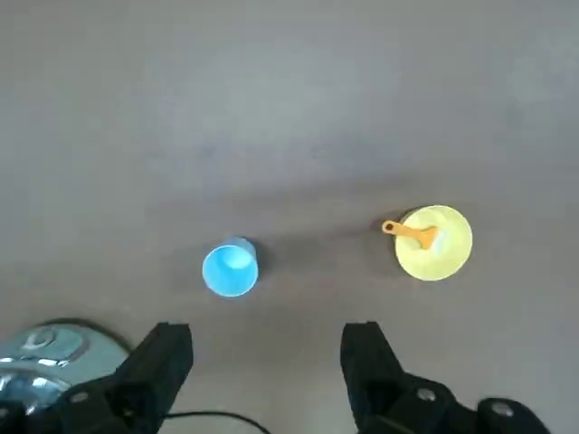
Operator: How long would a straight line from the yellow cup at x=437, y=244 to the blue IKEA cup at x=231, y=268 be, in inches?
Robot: 13.4 in
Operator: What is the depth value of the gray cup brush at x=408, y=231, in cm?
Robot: 52.9 cm
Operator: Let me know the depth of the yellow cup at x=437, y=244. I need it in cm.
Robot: 57.3 cm
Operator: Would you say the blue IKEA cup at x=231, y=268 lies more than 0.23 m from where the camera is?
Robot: Yes
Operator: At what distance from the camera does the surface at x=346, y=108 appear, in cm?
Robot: 52.8 cm
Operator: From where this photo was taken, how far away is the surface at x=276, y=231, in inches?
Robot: 22.2 in
